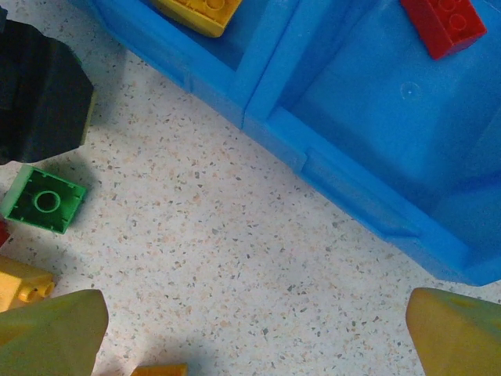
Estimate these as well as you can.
How much must you move, and which ways, to put your fingers on the blue tray at [390, 128] (inches)? Number only. Count right and down and forward as positive.
(3.9, -0.6, 6.1)
how much distance between gripper fingers and the small green block at [41, 200]
Use inches. Number only.
6.2
How far forward is the yellow brick at [25, 283], measured from the fingertips along where the gripper points (inches)? Number only.
2.2
lateral delta fingertips to the yellow brick at [25, 283]
Use inches. Number only. Use signs: + is right.
-4.9
